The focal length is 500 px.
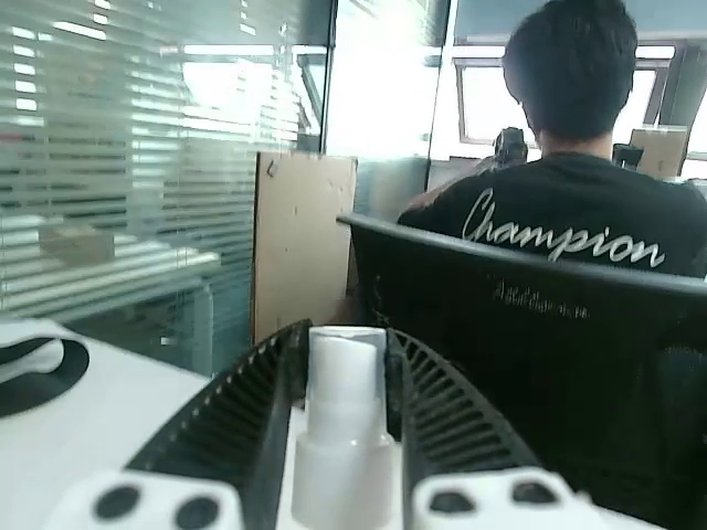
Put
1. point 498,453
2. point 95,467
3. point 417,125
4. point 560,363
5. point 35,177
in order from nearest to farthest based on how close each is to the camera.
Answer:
point 498,453
point 95,467
point 560,363
point 35,177
point 417,125

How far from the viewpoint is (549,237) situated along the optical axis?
1.987 feet

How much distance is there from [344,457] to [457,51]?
7.683 ft

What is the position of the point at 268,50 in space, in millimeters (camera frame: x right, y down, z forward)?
(-253, -588, 1365)

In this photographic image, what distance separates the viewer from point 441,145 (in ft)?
7.530

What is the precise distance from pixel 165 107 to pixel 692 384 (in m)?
1.110

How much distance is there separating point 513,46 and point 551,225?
280mm

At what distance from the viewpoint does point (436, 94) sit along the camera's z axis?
225.5cm

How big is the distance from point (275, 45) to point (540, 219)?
104.8 centimetres

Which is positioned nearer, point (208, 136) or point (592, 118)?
point (592, 118)

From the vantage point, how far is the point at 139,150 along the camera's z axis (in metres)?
1.098

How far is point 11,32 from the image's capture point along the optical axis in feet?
2.840

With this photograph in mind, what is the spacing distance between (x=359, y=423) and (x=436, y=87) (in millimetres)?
2302

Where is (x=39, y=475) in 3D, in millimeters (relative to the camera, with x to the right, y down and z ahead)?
(-253, 164, 389)

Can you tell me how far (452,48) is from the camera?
2215mm

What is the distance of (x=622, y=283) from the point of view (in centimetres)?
50.2

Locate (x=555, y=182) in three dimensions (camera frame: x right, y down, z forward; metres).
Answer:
(0.243, -0.104, 0.629)

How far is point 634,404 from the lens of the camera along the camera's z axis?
1.787 ft

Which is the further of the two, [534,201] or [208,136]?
[208,136]

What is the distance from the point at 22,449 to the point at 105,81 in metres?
0.834

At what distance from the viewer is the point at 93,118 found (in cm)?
100.4

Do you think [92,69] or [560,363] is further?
[92,69]

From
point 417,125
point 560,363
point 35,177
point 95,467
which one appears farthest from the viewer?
point 417,125
